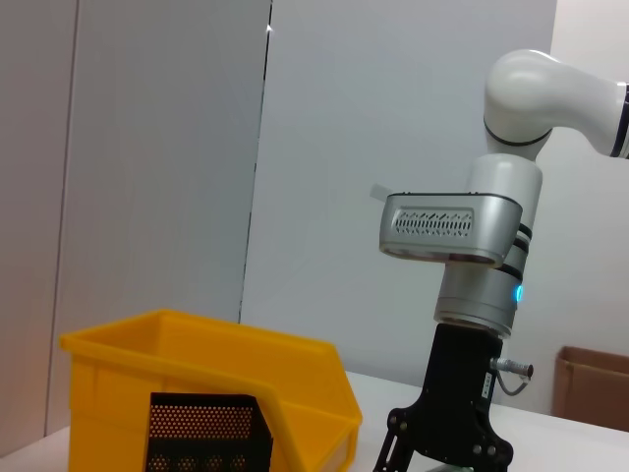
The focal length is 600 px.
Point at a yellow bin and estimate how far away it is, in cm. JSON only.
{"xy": [315, 388], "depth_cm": 53.7}
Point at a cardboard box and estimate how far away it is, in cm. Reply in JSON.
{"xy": [591, 378], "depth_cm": 235.0}
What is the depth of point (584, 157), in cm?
247.6
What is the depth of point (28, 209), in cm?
50.3
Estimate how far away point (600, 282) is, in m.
2.505
